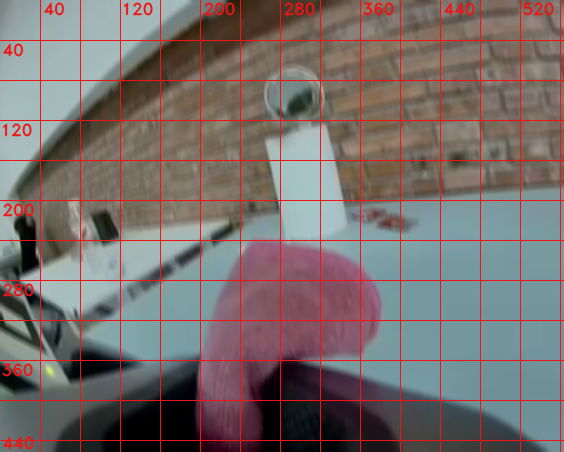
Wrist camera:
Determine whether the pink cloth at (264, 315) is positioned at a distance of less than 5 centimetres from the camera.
no
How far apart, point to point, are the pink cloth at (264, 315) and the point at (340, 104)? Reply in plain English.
distance from the pink cloth at (264, 315) to the point at (340, 104) is roughly 67.1 centimetres
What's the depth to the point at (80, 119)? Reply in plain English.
The camera depth at the point at (80, 119) is 111.2 centimetres.
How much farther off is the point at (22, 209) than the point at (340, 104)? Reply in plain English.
The additional distance from the camera to the point at (22, 209), beyond the point at (340, 104), is 157.7 centimetres.
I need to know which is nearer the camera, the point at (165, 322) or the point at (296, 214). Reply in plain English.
The point at (165, 322) and the point at (296, 214) differ in depth, and the closer of them is the point at (165, 322).
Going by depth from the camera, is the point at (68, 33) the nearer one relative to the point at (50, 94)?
yes
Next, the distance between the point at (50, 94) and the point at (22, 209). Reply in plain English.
A straight line from the point at (50, 94) to the point at (22, 209) would be 239.2 centimetres long.
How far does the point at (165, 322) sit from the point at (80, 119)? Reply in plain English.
Taking depth into account, the point at (80, 119) and the point at (165, 322) are 144.5 centimetres apart.
